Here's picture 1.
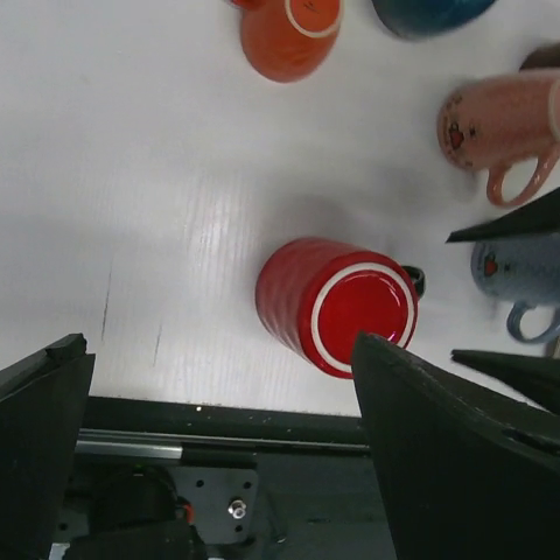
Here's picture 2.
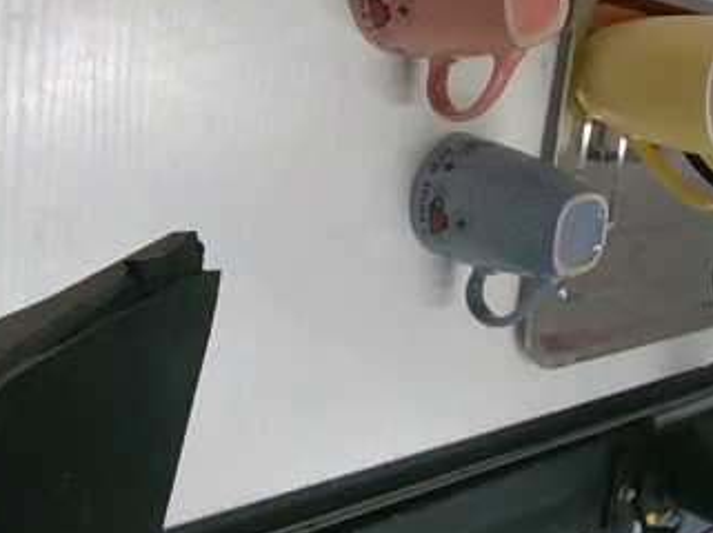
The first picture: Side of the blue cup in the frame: right.
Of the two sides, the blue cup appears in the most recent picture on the right.
